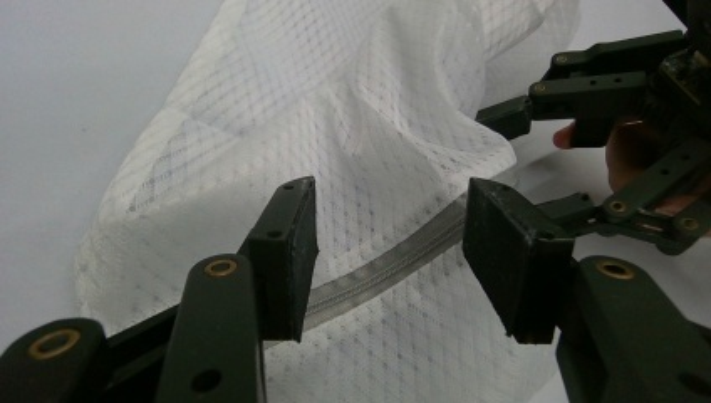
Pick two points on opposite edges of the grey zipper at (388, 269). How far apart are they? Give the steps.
Actual span ~ 1.1 cm
Edges: (379, 255), (396, 282)
Span in the image = sqrt((396 - 379)**2 + (282 - 255)**2) = 32 px
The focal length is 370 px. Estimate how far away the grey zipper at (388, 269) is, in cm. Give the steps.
Depth = focal length * actual span / span in the image = 370 * 1.1 / 32 = 12.7 cm
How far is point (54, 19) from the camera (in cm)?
16.3
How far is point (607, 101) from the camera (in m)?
0.182
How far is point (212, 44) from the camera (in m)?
0.185
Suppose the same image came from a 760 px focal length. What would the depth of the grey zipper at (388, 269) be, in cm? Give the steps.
Depth = focal length * actual span / span in the image = 760 * 1.1 / 32 = 26.1 cm
